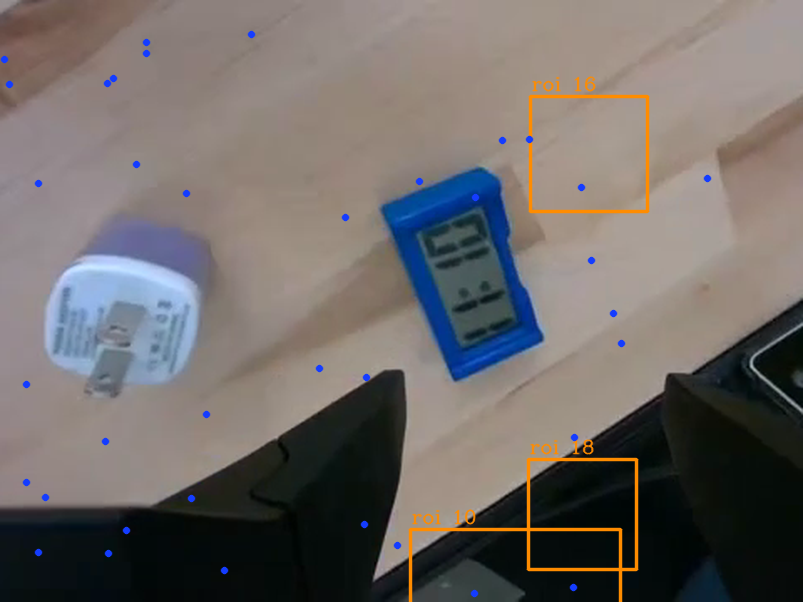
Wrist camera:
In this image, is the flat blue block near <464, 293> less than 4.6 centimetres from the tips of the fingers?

No

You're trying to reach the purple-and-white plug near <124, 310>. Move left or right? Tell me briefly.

Left!

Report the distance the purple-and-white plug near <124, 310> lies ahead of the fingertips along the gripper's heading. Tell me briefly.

Approximately 1.5 centimetres.

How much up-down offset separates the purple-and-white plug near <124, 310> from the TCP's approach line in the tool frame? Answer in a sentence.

I'd say 1.4 centimetres up.

